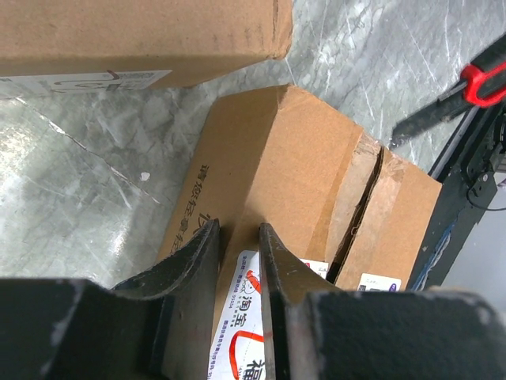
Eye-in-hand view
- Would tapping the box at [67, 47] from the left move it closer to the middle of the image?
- Yes.
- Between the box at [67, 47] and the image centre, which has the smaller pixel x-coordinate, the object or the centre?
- The object.
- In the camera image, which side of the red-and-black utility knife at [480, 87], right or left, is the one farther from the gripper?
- Right.
